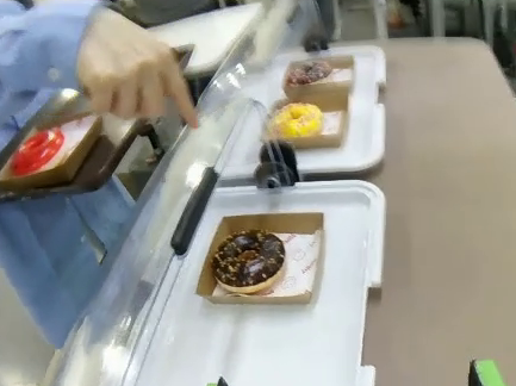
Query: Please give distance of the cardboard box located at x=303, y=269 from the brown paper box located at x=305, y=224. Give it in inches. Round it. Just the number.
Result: 3
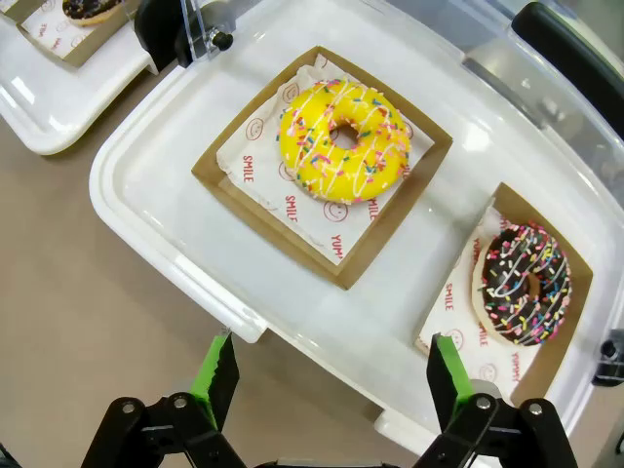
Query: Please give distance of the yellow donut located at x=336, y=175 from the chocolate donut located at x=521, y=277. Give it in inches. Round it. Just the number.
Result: 6
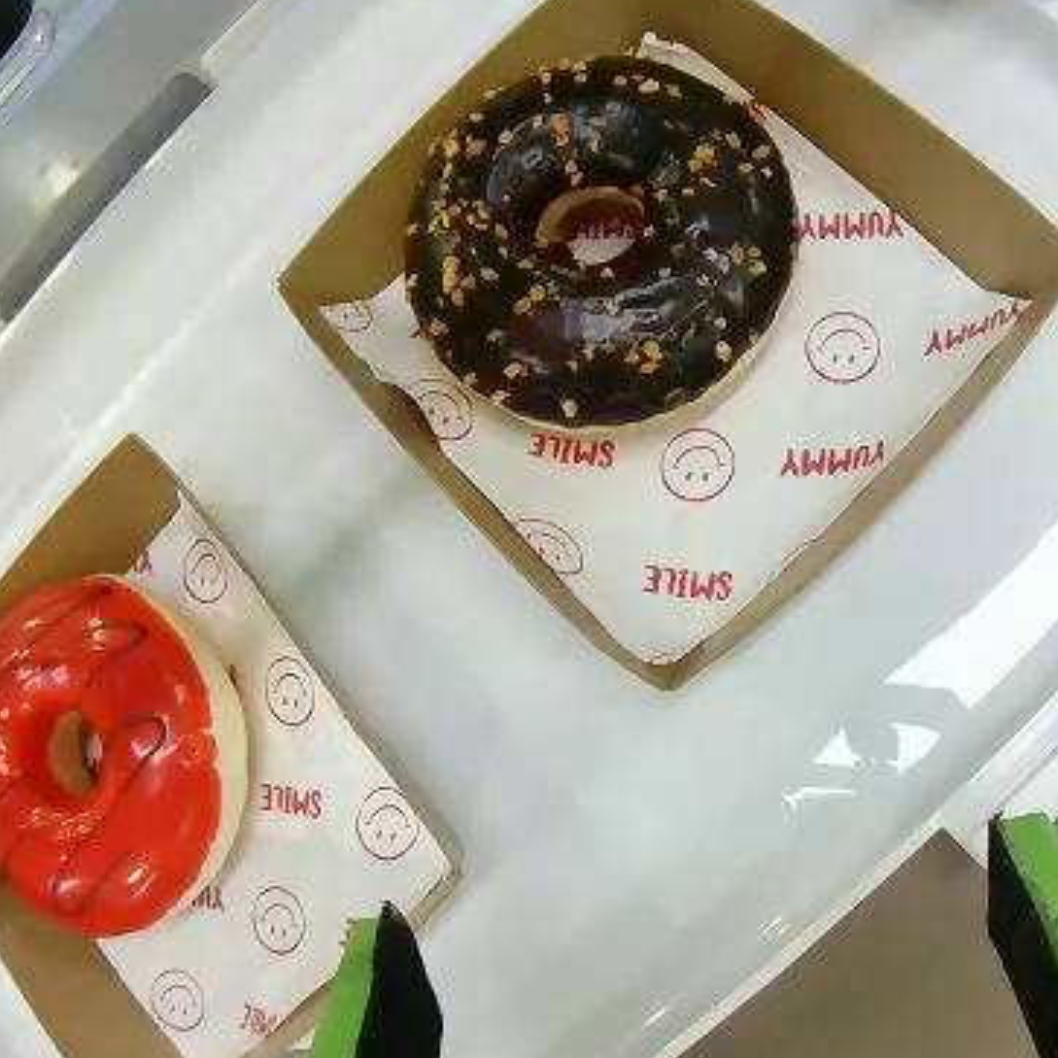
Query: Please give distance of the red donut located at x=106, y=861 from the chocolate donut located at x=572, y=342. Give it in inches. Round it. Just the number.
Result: 7
